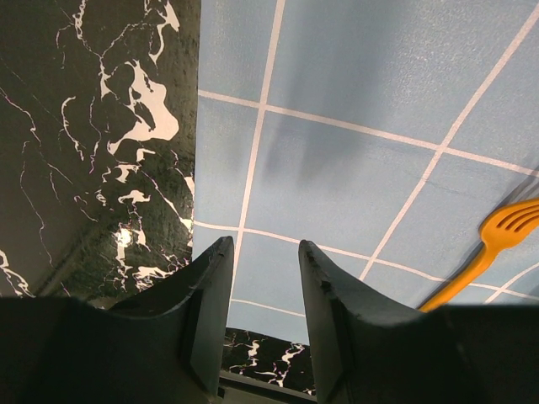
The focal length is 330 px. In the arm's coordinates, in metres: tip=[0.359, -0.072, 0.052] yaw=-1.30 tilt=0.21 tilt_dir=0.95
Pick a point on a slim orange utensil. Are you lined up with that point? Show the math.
Slim orange utensil: pixel (509, 223)
Going straight down, the gripper lands at: (277, 193)
Offset right in the image: about 0.118 m
Offset up in the image: about 0.000 m
Image right, in the arm's axes = (cos(yaw), sin(yaw)) = (cos(-1.30), sin(-1.30)) = (0.267, -0.964)
Image up, in the arm's axes = (-sin(yaw), cos(yaw)) = (0.964, 0.267)
Move = offset right * image right + offset up * image up = 0.118 * (0.267, -0.964) + 0.000 * (0.964, 0.267) = (0.032, -0.114) m
New position = tip + move = (0.359, -0.072) + (0.032, -0.114) = (0.391, -0.186) m
Length of the move = sqrt(0.032^2 + (-0.114)^2) = 0.118 m
Lined up (within 0.02 m)? 0.118 >= 0.02, so no
